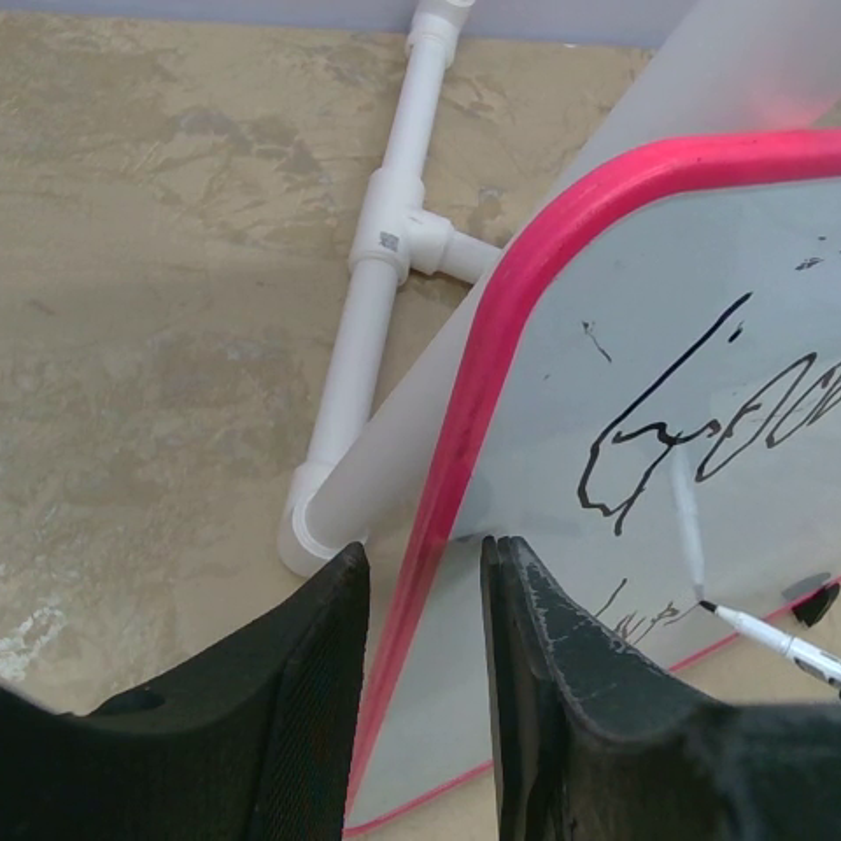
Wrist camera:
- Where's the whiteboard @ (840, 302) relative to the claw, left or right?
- right
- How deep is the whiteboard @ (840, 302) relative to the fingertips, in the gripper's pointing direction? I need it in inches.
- The whiteboard @ (840, 302): 1.4 inches.
